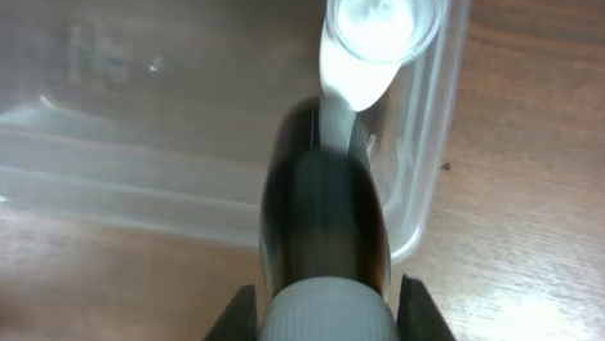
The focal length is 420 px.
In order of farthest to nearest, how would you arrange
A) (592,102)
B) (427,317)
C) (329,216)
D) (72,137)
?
(72,137) > (592,102) > (329,216) > (427,317)

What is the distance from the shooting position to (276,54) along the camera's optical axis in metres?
0.255

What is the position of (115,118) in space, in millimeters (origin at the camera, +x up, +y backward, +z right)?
(35, -278, -125)

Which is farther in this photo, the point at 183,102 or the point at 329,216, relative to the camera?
the point at 183,102

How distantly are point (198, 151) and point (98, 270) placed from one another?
121 mm

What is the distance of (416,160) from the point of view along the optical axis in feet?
0.854

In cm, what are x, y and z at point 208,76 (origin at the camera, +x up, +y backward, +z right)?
(5.9, -26.4, -6.0)

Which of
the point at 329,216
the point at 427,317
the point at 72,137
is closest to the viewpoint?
the point at 427,317

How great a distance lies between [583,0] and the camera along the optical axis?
228 millimetres

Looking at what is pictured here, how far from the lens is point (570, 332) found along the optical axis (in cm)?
27.4

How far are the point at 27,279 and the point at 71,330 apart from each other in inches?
1.99

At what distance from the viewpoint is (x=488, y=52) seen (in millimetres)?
240

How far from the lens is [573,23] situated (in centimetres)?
23.1

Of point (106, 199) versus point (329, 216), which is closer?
point (329, 216)

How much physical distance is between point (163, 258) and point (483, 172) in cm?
22.2

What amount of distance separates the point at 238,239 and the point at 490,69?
193mm

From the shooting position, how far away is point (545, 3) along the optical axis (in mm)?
230

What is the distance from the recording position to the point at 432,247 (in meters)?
0.272

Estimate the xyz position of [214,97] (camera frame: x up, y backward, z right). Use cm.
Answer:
(4.7, -26.6, -5.6)

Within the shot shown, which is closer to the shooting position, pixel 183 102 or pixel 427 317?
pixel 427 317

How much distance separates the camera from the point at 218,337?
0.229ft

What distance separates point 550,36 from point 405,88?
85 millimetres

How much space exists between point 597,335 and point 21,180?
1.333ft
